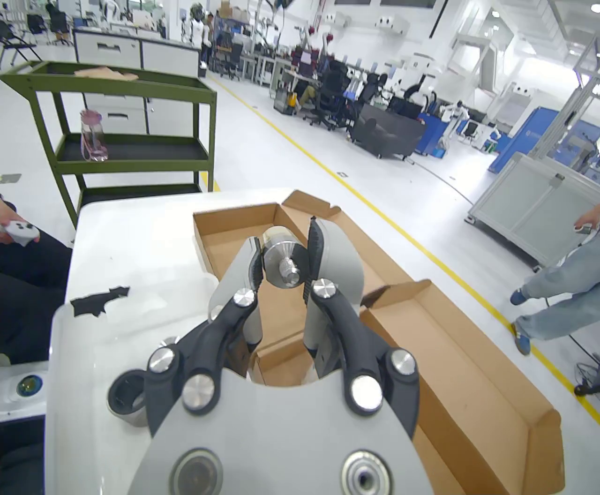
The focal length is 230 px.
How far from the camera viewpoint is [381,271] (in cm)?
57.8

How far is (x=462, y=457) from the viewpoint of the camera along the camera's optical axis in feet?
0.89

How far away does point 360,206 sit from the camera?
81.34 inches

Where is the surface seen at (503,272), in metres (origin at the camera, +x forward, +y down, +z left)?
(1.781, 0.287, -1.787)

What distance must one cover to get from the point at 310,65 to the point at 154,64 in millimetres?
3837

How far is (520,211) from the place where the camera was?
1.89 metres

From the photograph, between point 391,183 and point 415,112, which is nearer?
point 391,183

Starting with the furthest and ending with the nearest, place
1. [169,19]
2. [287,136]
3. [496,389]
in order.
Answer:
1. [169,19]
2. [287,136]
3. [496,389]

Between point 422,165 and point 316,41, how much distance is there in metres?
4.64

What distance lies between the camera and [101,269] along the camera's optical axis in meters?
0.42

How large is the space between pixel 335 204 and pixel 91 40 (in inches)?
74.28

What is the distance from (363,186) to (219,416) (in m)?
2.57

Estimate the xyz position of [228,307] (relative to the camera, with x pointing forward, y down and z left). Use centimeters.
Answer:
(8.4, 2.6, 2.4)

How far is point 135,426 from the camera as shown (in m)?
0.27

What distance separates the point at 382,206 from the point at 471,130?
5110 mm

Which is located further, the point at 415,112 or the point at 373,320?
the point at 415,112

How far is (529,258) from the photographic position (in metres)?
2.08

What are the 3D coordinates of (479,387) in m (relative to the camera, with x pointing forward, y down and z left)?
(0.368, 0.265, -0.334)

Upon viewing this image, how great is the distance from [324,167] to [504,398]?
8.153 feet

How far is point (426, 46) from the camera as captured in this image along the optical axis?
409.9cm

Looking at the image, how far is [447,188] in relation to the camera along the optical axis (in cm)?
306.5

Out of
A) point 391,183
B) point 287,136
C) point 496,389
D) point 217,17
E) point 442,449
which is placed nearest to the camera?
point 442,449
